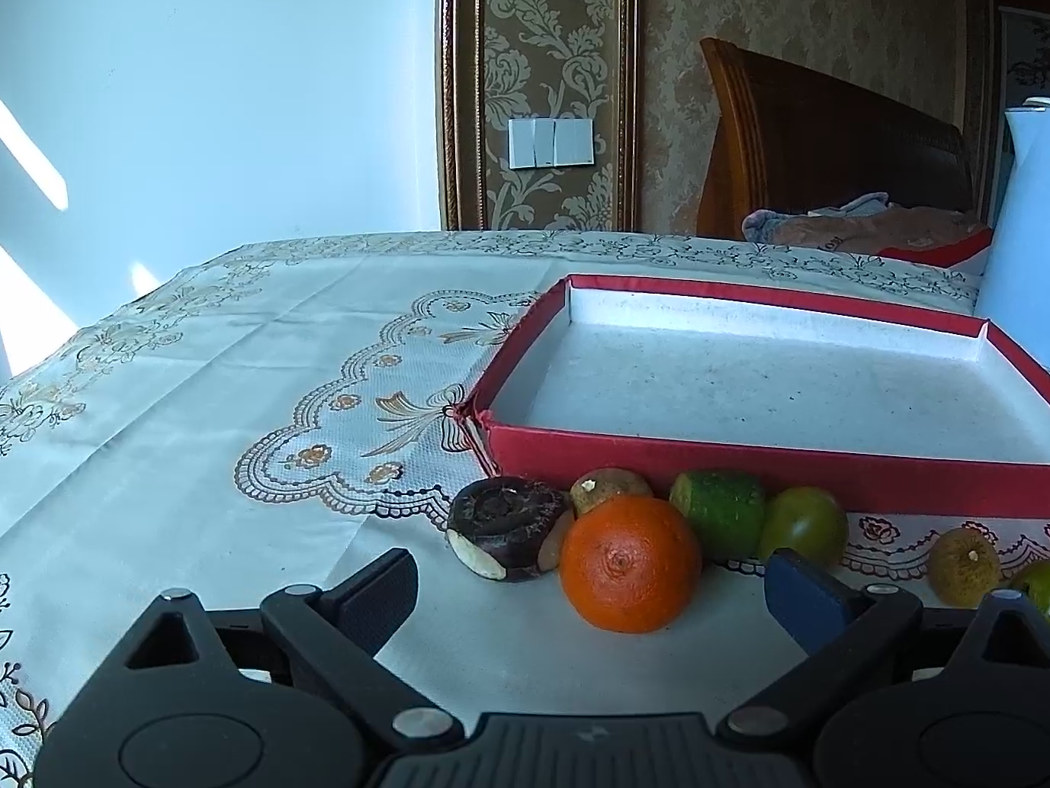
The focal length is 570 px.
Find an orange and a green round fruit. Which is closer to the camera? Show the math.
Orange: at (629, 562), depth ≈ 16.2 cm
Green round fruit: at (803, 522), depth ≈ 18.2 cm
Depths: 16.2 < 18.2
Closer: orange
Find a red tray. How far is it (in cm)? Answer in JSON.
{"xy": [810, 475], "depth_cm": 21.1}
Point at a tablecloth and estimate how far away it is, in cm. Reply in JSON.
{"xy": [178, 398], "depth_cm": 30.0}
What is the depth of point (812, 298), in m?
0.367
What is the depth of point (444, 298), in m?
0.451
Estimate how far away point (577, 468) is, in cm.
22.0
